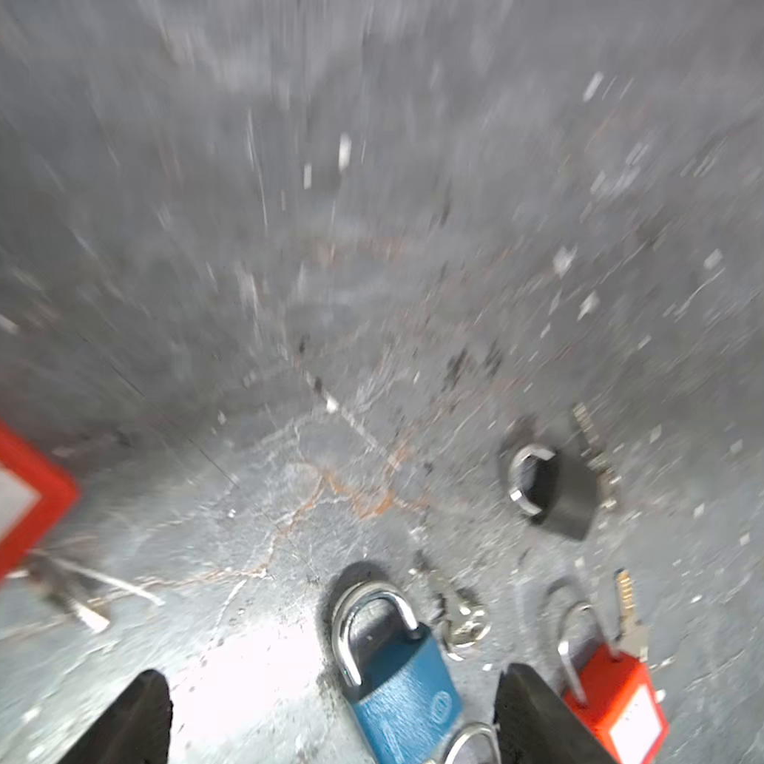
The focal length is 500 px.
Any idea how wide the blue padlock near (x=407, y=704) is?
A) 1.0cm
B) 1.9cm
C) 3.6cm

C

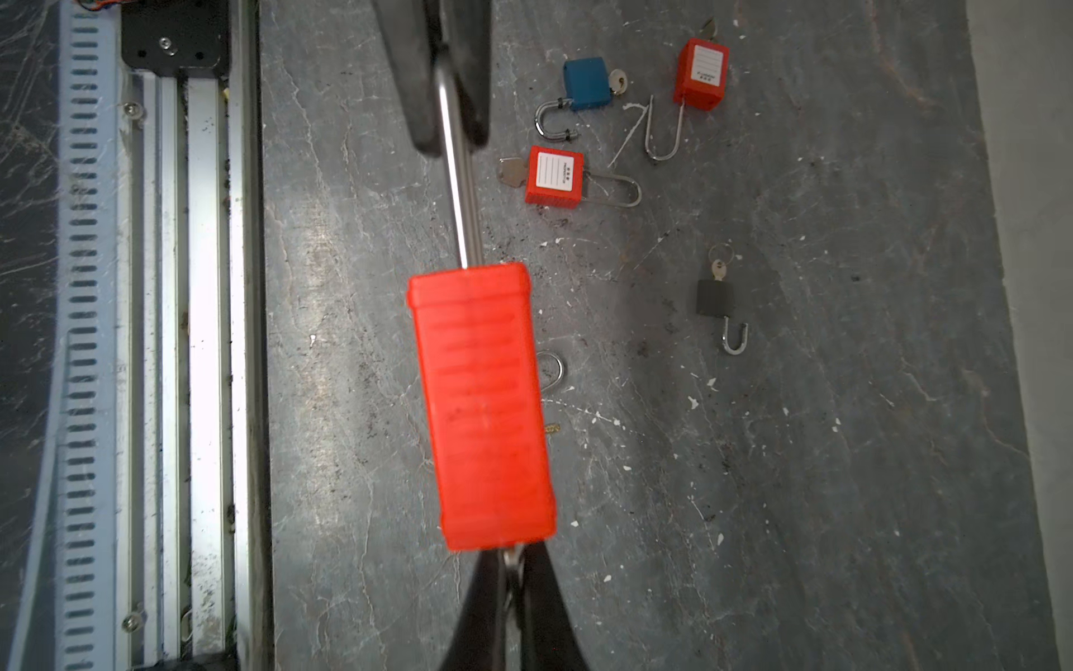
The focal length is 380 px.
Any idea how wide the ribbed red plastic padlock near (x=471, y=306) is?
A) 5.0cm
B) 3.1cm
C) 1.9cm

C

